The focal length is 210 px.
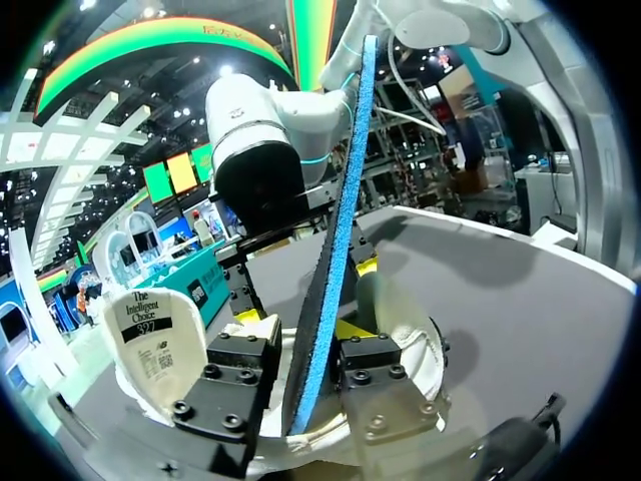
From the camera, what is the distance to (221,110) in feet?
0.64

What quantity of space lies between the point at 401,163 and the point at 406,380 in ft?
7.83

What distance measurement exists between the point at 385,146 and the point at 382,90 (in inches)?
28.32

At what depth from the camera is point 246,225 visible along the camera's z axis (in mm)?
184

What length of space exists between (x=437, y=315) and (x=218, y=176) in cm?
25.6

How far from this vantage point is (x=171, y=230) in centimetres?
574.8

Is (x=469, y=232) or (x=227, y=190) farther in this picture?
(x=469, y=232)

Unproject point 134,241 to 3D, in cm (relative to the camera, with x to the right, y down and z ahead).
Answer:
(-520.0, 3.1, 455.2)

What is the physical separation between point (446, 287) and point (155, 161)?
8.23 meters

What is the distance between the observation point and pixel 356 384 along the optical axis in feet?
0.20

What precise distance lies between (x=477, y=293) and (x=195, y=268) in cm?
53.5

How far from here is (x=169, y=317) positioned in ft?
0.34

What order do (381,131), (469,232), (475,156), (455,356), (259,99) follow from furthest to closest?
1. (475,156)
2. (381,131)
3. (469,232)
4. (259,99)
5. (455,356)

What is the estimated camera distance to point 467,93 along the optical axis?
3936mm

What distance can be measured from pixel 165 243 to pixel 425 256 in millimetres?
6873

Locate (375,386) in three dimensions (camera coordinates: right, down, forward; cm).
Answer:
(2.2, 5.3, 6.1)

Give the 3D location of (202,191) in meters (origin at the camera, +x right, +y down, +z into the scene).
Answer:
(-3.742, -1.625, 6.370)

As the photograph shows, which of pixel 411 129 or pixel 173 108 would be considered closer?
pixel 411 129

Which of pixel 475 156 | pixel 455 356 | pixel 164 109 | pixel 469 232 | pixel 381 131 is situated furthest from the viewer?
pixel 164 109

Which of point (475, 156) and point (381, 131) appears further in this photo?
point (475, 156)

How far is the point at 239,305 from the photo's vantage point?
0.16 metres

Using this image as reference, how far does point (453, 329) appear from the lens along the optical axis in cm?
17.2

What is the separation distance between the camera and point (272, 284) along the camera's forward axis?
51.7 cm
